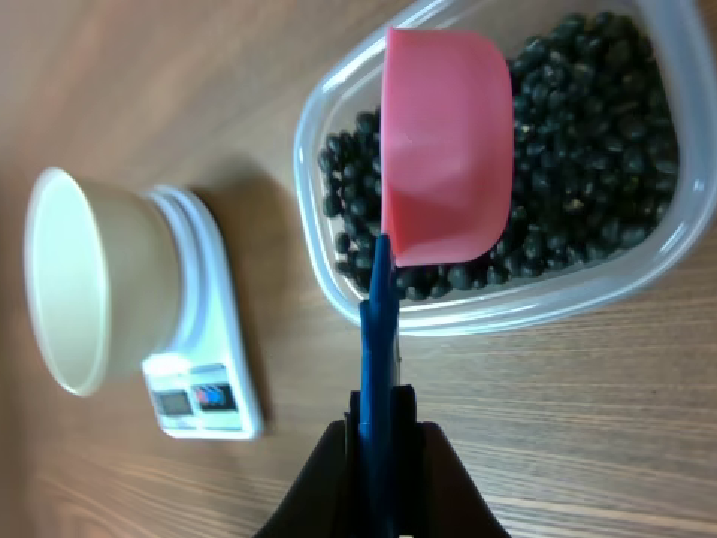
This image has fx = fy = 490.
> I need to know: is the spot at (626, 27) over 8 cm from the camera?
[A] No
[B] Yes
[B]
> How far away does the spot at (705, 24) sit from the point where this was shot?
[A] 17.3 cm
[B] 40.4 cm
[C] 26.4 cm
[A]
> depth from camera for the spot at (433, 208)
[A] 3.7 cm
[B] 6.9 cm
[C] 12.9 cm
[D] 1.9 cm
[C]
> the depth at the spot at (531, 85)?
[A] 42.5 cm
[B] 19.6 cm
[C] 9.0 cm
[D] 92.2 cm
[B]
